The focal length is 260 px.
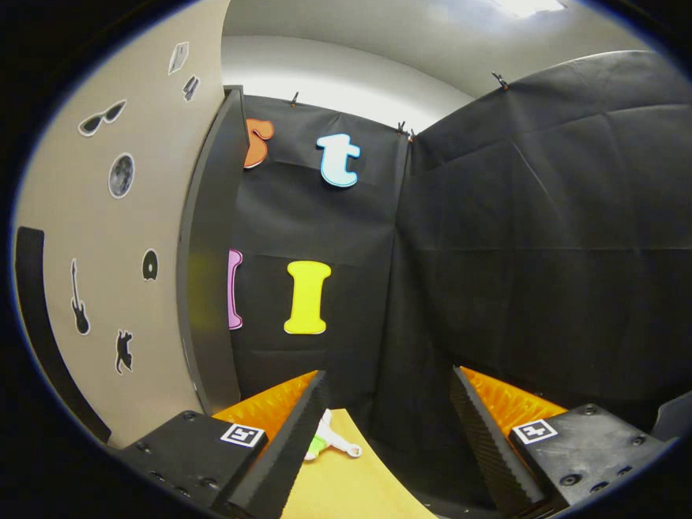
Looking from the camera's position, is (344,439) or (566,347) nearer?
(566,347)

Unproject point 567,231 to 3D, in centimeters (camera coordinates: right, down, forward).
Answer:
(48.4, -7.2, 39.3)

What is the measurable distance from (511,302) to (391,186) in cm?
70.4

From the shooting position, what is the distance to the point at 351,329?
3.044 feet

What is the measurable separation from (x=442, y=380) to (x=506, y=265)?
1.557ft

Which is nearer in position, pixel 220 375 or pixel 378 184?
pixel 220 375

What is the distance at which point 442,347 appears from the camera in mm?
714

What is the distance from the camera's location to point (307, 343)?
862 mm

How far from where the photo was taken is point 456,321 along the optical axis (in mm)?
672

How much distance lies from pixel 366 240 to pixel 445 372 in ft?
1.989

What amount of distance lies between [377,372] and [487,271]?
0.685m

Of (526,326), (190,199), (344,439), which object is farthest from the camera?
(344,439)

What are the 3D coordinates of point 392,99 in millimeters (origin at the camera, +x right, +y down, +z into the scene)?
(198, -934, 1036)

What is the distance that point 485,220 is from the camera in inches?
24.52

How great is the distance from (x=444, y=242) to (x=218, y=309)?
68.7 cm

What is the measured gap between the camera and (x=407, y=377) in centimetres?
84.9

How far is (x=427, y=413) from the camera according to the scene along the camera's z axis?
2.360 feet

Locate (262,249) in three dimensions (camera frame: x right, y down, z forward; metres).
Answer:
(-0.277, -0.038, 0.800)

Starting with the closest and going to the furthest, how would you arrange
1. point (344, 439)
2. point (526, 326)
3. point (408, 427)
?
point (526, 326) → point (344, 439) → point (408, 427)

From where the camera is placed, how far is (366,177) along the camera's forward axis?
94.4 centimetres

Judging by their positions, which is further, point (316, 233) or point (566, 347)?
point (316, 233)

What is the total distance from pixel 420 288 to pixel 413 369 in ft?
1.175

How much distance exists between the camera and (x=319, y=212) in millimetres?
874
